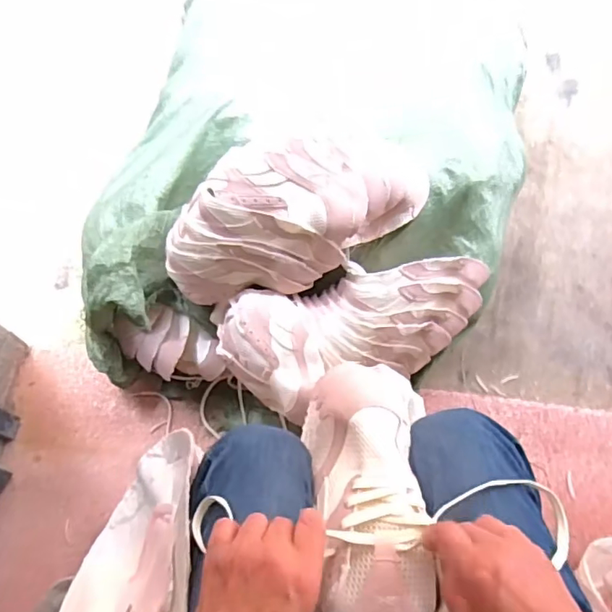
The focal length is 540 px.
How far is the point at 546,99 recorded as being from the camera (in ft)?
4.328

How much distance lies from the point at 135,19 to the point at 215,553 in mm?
2310

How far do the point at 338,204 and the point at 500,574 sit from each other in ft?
1.588

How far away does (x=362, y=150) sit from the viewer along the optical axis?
840mm

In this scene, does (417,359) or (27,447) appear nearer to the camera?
(417,359)

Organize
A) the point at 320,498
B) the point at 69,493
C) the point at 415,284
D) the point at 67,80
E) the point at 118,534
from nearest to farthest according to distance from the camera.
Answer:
the point at 320,498 → the point at 118,534 → the point at 415,284 → the point at 69,493 → the point at 67,80

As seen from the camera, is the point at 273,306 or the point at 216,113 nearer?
the point at 273,306

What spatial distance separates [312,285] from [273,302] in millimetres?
66

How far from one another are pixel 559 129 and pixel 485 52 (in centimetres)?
30.3

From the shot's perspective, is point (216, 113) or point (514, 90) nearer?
point (216, 113)

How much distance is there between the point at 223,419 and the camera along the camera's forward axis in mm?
922

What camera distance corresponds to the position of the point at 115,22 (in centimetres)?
214.6

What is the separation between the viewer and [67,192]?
87.05 inches

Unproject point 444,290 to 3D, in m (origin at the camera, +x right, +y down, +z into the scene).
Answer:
(0.198, -0.022, 0.771)

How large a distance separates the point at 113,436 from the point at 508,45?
1.091 m

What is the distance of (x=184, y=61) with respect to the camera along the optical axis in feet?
3.326

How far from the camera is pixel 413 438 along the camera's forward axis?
48.9 centimetres

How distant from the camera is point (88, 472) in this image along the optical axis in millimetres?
907

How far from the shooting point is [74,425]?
3.068ft

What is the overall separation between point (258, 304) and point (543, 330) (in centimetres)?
56.2

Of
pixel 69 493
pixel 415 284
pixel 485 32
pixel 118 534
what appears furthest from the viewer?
pixel 485 32

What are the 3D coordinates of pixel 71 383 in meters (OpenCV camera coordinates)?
(-0.424, 0.140, 0.976)

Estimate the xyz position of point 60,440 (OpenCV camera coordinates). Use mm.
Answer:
(-421, 230, 926)
